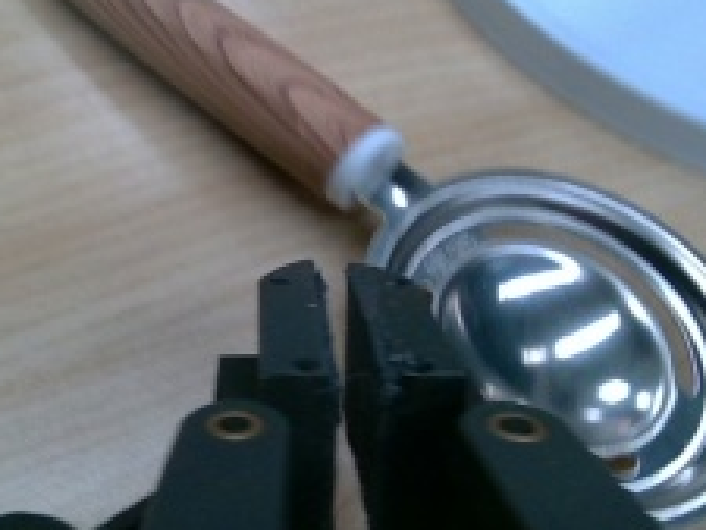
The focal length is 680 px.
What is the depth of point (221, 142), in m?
0.15
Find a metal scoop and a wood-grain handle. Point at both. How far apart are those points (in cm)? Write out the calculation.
Metal scoop: pixel (594, 321), depth ≈ 11.5 cm
Wood-grain handle: pixel (283, 108), depth ≈ 13.5 cm
Difference in the image plane ≈ 6.7 cm
Depth difference = 13.5 − 11.5 = 2.0 cm
Straight-line distance = √(difference in the image plane² + depth difference²) = √(6.7² + 2.0²) = 7.0 cm
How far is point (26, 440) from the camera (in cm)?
11.2
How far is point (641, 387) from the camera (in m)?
0.11
